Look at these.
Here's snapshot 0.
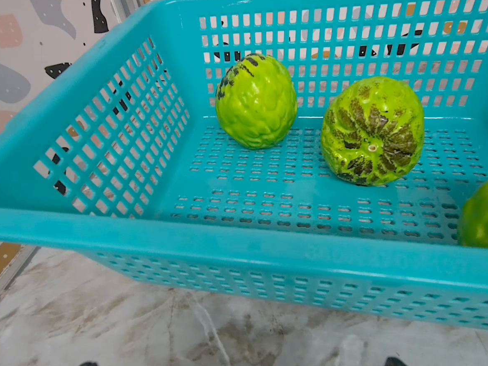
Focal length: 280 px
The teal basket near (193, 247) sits nine centimetres from the camera.
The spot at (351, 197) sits twenty-three centimetres from the camera.
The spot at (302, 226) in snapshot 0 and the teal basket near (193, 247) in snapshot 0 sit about fourteen centimetres from each other.
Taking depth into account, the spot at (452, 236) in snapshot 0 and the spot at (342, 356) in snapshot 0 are twelve centimetres apart.
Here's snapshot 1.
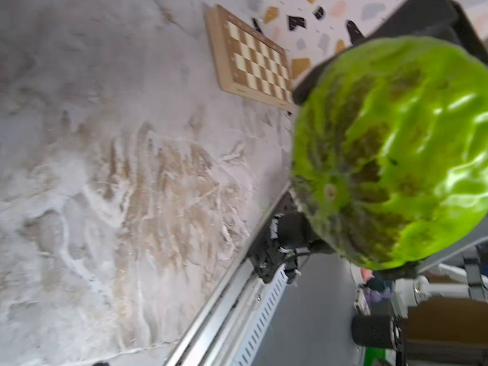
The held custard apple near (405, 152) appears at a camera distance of eight centimetres.
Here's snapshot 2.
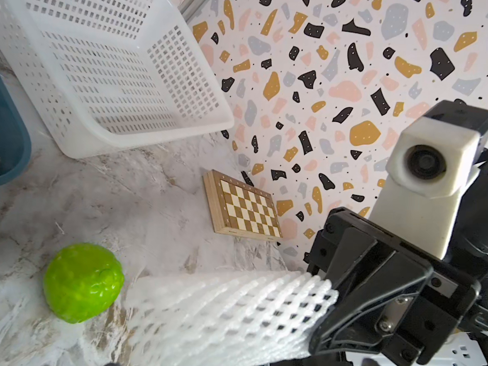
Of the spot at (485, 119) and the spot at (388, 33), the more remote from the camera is the spot at (388, 33).
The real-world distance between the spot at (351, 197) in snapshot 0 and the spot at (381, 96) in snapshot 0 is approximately seven centimetres.
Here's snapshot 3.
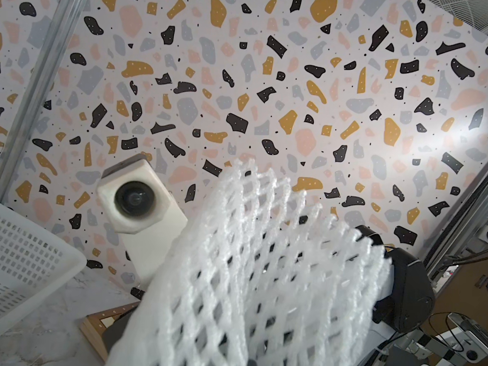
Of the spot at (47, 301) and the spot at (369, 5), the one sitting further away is the spot at (369, 5).
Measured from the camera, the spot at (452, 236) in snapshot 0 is nineteen centimetres away.
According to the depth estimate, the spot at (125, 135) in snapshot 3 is seventy-two centimetres from the camera.
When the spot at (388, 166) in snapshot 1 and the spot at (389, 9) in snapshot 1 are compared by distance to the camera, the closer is the spot at (388, 166) in snapshot 1.
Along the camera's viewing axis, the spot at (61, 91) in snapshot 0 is seventeen centimetres out.
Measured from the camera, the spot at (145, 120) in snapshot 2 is fifty-one centimetres away.
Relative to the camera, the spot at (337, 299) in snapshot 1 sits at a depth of seventy-one centimetres.
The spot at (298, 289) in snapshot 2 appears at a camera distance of fourteen centimetres.
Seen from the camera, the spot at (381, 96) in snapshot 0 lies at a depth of nineteen centimetres.
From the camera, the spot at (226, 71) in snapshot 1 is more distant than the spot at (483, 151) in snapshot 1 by forty-one centimetres.
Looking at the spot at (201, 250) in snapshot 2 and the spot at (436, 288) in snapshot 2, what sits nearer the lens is the spot at (436, 288) in snapshot 2.
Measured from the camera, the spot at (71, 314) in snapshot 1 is twenty-four centimetres away.
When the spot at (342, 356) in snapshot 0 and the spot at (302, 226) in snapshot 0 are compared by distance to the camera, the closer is the spot at (342, 356) in snapshot 0.
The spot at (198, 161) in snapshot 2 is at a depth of sixty centimetres.
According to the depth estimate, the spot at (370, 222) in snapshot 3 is seventy-one centimetres from the camera.
